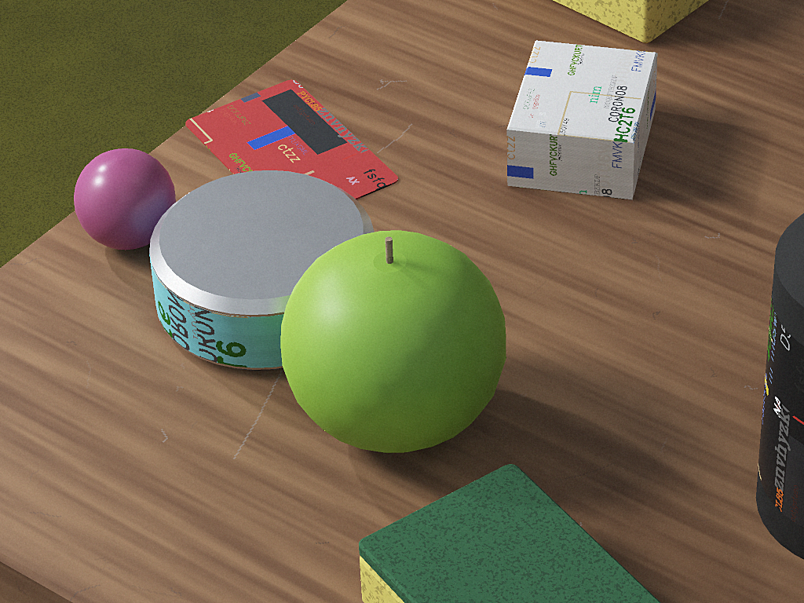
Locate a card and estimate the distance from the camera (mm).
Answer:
(290, 140), 1065 mm

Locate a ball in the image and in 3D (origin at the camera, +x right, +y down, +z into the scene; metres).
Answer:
(122, 198), at (-0.108, -0.040, 0.988)

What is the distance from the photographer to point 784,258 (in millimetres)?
823

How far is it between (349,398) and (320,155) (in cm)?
20.0

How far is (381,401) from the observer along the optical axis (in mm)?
878

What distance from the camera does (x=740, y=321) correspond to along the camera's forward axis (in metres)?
0.970

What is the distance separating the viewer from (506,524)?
853 mm

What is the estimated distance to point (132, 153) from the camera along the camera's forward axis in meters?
0.999

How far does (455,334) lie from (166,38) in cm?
162.7

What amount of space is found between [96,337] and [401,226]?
0.132 meters

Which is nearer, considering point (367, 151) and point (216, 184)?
point (216, 184)

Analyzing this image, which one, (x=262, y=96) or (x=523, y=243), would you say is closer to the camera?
(x=523, y=243)

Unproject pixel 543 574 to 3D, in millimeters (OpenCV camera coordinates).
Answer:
(46, 89, 835)

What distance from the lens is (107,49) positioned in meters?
2.454

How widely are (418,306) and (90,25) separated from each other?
1.660m

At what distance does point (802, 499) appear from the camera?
859mm

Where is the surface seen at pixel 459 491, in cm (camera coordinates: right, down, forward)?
(1.9, 6.4, 86.5)

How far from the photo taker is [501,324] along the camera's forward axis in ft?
2.955

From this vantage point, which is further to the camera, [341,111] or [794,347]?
[341,111]
